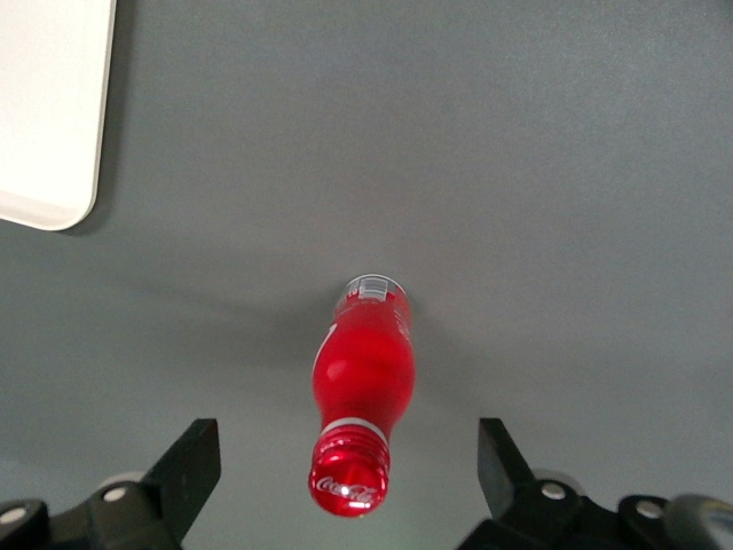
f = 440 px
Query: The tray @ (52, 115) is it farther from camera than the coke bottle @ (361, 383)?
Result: Yes.
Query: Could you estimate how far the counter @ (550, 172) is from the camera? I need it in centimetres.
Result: 30.0 centimetres.
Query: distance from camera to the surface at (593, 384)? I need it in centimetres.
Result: 34.0 centimetres.
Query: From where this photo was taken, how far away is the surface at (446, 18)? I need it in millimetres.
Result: 277 millimetres.
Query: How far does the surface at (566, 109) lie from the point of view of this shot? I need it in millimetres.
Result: 289 millimetres.
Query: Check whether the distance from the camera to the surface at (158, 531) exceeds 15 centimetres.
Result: No.
